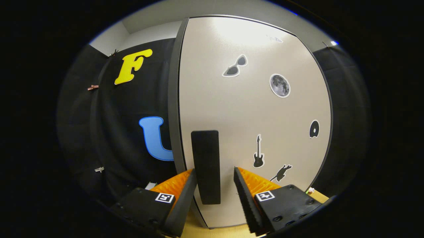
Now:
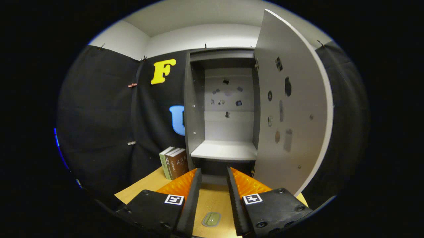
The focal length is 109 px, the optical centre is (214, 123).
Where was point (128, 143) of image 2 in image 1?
[95, 170]
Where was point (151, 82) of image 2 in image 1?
[115, 82]
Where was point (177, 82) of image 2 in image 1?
[152, 80]
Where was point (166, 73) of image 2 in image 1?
[136, 68]
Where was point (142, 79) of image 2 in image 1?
[105, 80]
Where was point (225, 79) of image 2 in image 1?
hidden
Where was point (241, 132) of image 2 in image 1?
hidden
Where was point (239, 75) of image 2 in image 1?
hidden
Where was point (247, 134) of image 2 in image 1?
hidden
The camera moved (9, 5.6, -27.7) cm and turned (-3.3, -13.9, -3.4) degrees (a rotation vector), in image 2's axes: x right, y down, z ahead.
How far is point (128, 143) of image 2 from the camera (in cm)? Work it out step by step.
Match in image 1: (95, 170)
Lens distortion: too large to triangulate
Depth by eye: about 79.6 cm
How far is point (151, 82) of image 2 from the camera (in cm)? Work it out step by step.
Match in image 1: (115, 82)
Lens distortion: too large to triangulate
Depth by eye: about 89.0 cm
